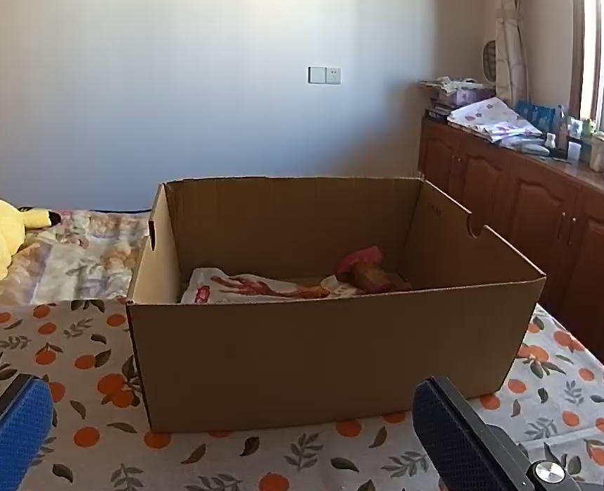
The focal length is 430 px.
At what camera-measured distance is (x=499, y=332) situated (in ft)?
0.99

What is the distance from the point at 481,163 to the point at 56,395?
73.86 inches

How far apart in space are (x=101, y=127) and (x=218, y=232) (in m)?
1.68

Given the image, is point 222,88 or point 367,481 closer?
point 367,481

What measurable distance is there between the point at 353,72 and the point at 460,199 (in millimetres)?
808

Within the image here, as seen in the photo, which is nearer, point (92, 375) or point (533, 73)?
point (92, 375)

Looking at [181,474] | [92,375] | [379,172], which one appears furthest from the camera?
[379,172]

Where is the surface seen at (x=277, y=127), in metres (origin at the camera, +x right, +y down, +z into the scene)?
(-0.112, -0.570, 2.060)

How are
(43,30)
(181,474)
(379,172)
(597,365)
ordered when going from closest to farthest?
1. (181,474)
2. (597,365)
3. (43,30)
4. (379,172)

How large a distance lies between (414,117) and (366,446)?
217.7 centimetres

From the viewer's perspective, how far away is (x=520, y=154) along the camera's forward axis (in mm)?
1564

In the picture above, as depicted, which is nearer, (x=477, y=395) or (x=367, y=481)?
(x=367, y=481)

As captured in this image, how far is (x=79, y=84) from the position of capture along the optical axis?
5.594ft

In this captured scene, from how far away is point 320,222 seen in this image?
48.2cm

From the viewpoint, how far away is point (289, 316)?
0.25 m

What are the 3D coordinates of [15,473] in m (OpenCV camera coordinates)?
(-0.063, 0.053, 0.073)

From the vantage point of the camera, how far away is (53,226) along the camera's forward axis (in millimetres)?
1120

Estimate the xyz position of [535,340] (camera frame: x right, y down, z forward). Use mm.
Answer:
(258, 99, 417)

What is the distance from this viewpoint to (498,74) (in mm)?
1892

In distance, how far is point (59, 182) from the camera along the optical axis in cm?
186.0

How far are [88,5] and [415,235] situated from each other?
1.85 meters

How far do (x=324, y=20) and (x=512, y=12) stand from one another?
94.0cm

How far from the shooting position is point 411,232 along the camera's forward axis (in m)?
0.50
